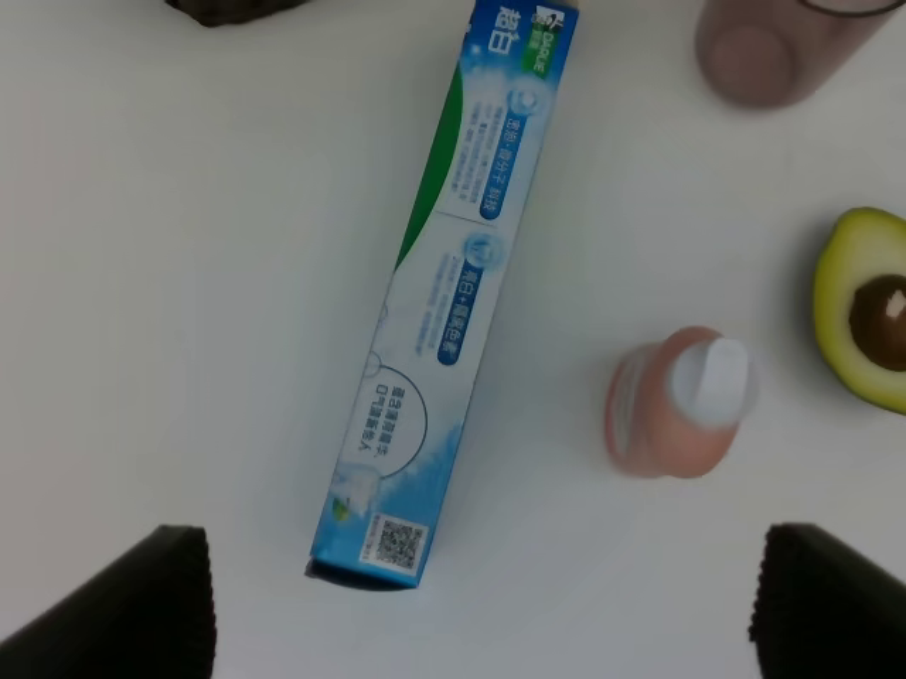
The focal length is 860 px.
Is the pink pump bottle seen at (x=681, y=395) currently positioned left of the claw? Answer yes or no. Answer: No.
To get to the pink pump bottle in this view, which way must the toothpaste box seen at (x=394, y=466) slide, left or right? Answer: Right.
